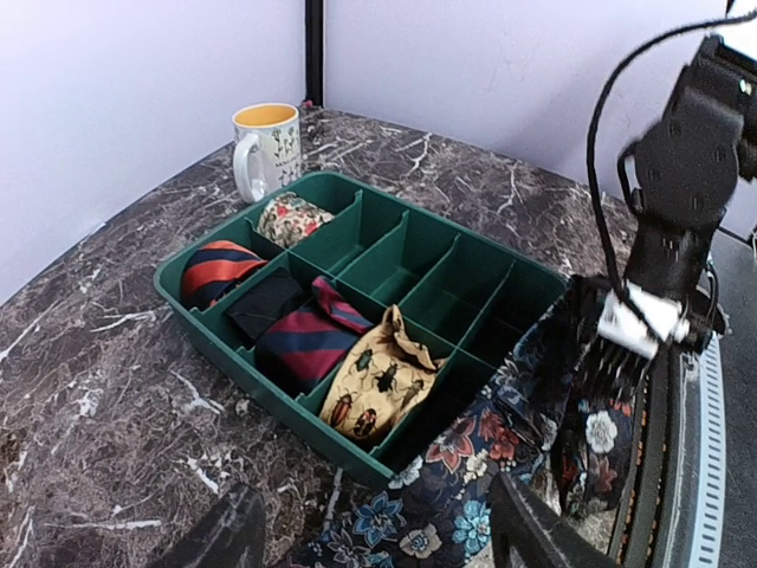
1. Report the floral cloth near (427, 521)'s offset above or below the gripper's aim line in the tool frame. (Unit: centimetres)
Down by 11.3 cm
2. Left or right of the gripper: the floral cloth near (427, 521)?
Right
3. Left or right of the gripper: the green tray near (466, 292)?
Right
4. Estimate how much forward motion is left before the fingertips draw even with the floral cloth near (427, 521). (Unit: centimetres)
Approx. 6.6 cm
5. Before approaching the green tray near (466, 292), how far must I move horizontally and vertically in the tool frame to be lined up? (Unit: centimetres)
Right by 9.6 cm, then down by 8.5 cm
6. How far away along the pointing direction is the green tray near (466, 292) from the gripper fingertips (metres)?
Approx. 0.308 m
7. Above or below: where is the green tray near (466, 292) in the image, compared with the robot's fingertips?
Above
